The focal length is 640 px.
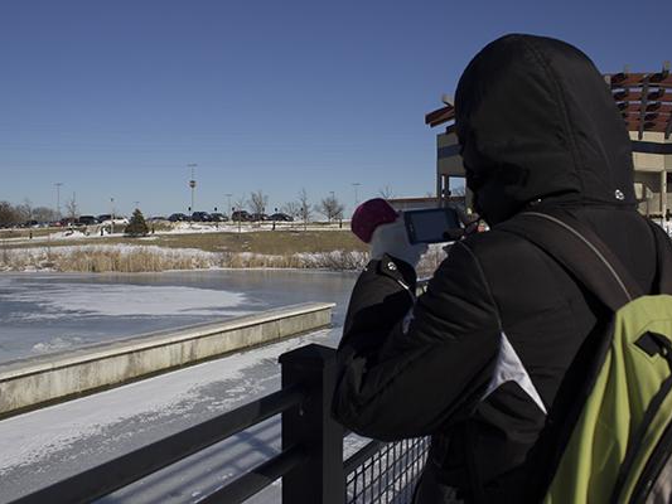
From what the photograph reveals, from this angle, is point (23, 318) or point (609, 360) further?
point (23, 318)

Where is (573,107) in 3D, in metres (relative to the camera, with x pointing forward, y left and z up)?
(1.23, -0.46, 0.28)

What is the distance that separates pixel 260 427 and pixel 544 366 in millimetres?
5223

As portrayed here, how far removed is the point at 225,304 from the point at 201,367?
594 cm

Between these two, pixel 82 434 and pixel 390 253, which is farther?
pixel 82 434

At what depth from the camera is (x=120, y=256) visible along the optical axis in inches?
1050

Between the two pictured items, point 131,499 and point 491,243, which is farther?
point 131,499

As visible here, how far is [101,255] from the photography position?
26.6 metres

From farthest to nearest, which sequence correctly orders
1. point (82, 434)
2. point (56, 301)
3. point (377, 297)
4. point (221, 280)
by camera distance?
point (221, 280) > point (56, 301) > point (82, 434) > point (377, 297)

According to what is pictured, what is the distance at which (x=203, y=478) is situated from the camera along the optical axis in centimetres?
479

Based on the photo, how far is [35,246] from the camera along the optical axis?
38.0 m

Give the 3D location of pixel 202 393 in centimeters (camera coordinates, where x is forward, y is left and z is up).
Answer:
(743, 155, -165)

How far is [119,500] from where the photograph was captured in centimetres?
452

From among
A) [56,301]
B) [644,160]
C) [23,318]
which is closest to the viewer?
[23,318]

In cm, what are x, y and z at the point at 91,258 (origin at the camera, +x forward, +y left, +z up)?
(2648, 1011, -29)

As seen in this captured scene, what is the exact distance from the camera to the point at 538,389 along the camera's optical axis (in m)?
1.16

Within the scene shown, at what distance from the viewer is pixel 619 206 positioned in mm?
1280

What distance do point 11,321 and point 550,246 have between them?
12567 mm

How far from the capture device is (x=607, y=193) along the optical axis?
126 cm

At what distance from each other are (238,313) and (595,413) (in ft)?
41.5

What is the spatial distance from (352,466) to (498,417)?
1.53m

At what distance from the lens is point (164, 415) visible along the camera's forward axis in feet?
21.6

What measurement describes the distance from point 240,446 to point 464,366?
4710mm
